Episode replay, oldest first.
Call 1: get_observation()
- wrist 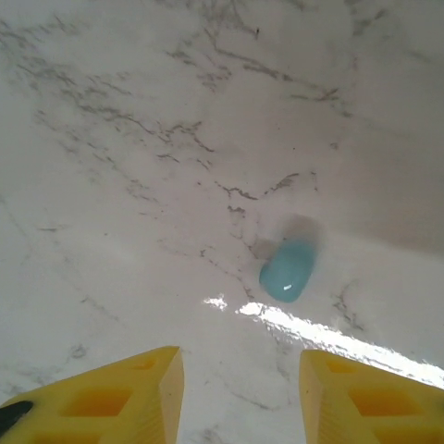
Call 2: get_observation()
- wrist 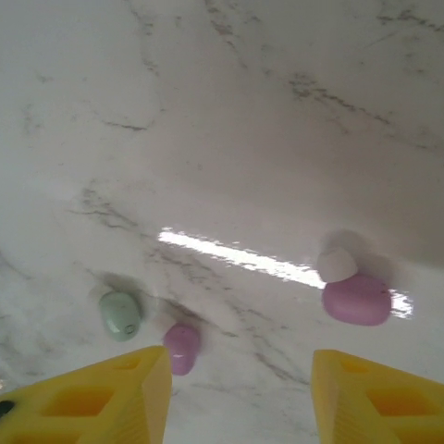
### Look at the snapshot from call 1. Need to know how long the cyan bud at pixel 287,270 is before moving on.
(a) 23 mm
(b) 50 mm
(a)

